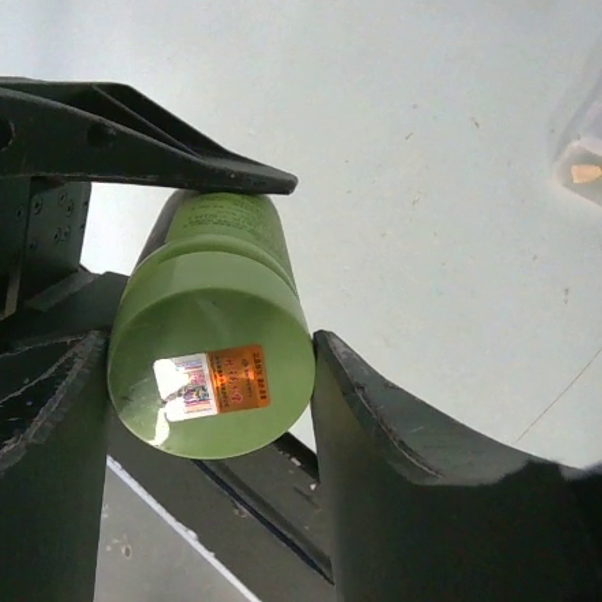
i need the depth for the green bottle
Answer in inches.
5.0
